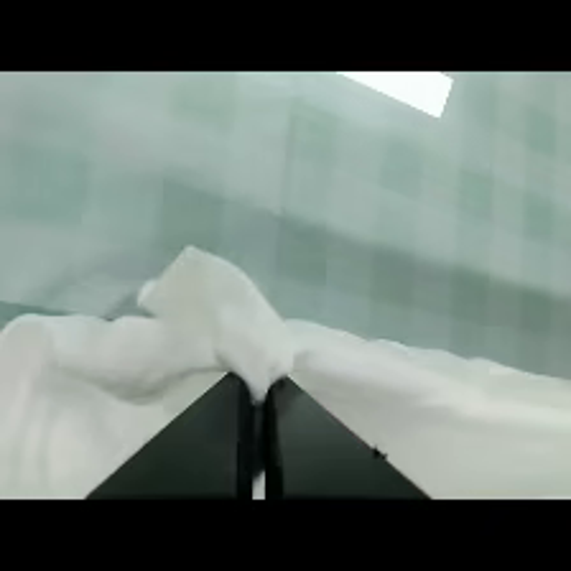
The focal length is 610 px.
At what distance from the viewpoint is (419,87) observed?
453mm

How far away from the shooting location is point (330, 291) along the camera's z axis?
1.298ft

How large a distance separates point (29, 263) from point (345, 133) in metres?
0.225

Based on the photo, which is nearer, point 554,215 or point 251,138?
point 251,138

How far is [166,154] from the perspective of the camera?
34.3 centimetres

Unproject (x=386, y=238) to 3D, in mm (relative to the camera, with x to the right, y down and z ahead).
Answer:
(83, -40, 426)

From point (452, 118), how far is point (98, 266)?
0.302 m

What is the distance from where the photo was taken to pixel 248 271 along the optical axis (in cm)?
36.4

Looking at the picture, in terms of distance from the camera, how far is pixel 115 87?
0.329 m

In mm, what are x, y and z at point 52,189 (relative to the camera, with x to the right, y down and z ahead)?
(-107, -53, 307)

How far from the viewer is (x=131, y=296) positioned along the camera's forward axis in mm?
324

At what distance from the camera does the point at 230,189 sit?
14.28 inches

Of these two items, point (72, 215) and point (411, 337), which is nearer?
point (72, 215)

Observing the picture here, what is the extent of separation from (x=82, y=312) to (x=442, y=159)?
29.3 cm

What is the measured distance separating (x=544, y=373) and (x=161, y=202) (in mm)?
353

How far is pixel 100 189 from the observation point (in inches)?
12.61

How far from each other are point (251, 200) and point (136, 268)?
0.086 meters

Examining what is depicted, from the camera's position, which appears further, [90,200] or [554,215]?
[554,215]

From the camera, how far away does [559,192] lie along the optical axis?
537 mm

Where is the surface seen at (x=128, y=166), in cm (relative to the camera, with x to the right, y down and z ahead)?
(-7.4, -6.9, 33.0)

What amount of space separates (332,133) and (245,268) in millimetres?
117
